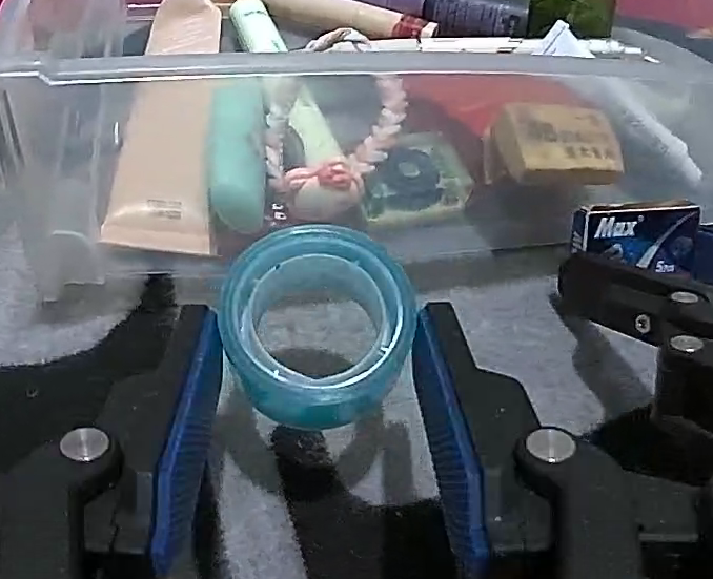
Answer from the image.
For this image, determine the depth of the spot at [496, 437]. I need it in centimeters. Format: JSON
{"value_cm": 8.7}
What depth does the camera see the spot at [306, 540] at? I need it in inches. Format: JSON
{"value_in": 5.5}
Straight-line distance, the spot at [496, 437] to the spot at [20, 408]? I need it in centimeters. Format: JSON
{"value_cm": 11.4}
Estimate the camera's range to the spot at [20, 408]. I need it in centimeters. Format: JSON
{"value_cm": 14.2}
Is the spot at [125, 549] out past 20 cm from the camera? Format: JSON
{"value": false}
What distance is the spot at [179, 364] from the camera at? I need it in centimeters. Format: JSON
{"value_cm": 10.2}
